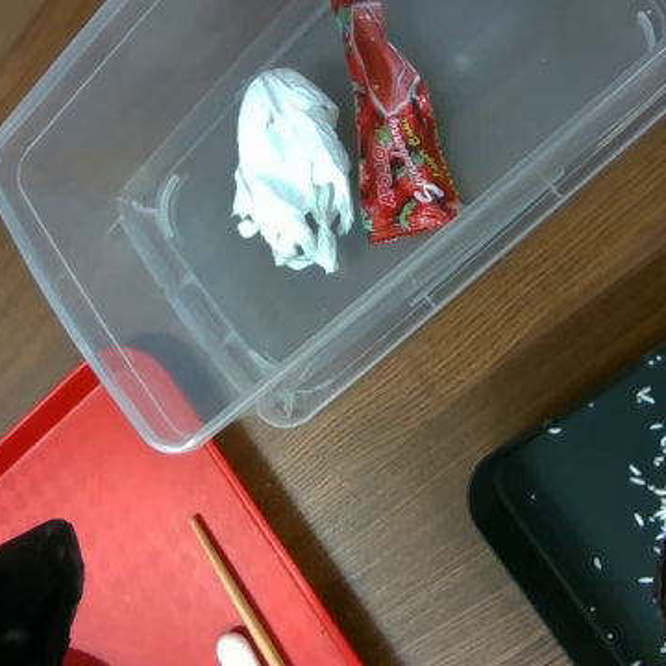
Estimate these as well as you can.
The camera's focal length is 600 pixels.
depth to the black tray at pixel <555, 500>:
0.31 meters
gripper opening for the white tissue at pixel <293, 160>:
0.06 meters
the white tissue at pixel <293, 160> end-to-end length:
0.10 meters
